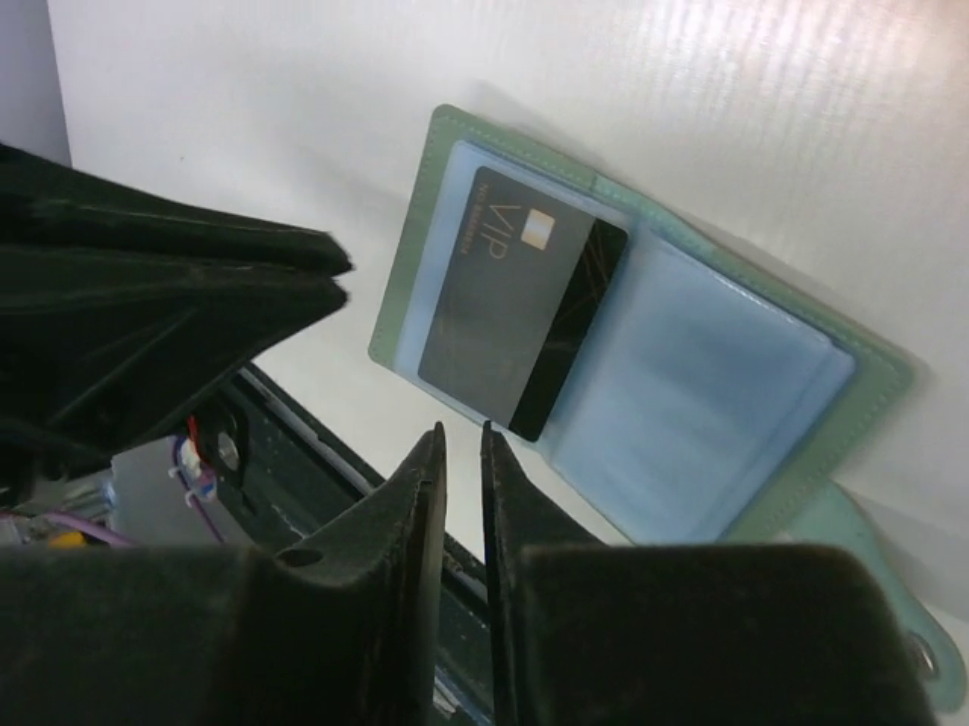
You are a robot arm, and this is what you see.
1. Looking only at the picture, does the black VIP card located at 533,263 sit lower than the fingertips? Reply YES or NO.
NO
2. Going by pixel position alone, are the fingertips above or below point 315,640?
above
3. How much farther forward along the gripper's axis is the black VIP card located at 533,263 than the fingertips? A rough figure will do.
7 cm
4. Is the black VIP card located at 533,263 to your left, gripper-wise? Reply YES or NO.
NO
